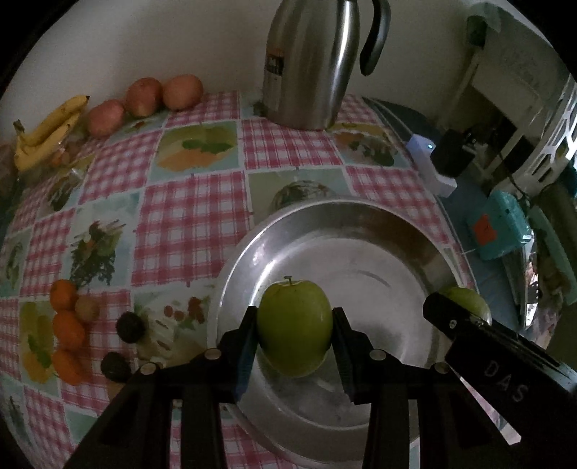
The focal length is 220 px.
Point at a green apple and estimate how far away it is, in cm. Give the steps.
Location: (295, 315)
Opposite edges: (257, 327), (332, 327)
Apparent span = 332 - 257 = 75 px
Real span ≈ 3.5 cm
Distance = focal length · real span / apparent span = 220 · 3.5 / 75 = 10.3 cm
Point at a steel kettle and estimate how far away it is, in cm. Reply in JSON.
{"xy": [313, 100], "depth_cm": 25.2}
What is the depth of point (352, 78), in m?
0.352
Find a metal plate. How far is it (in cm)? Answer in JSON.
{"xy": [375, 266], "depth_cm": 20.8}
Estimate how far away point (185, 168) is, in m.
0.232
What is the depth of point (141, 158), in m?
0.232
